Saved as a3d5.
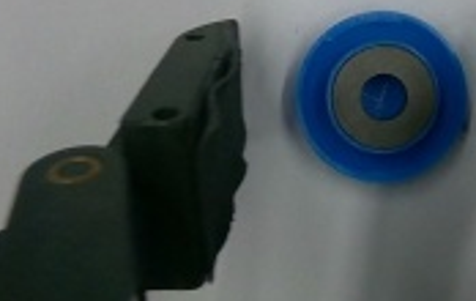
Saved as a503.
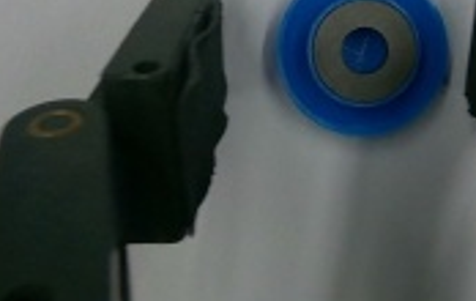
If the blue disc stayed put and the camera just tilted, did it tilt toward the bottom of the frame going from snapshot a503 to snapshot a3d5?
no
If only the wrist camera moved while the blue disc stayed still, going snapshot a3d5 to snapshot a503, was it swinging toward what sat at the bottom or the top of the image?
the bottom
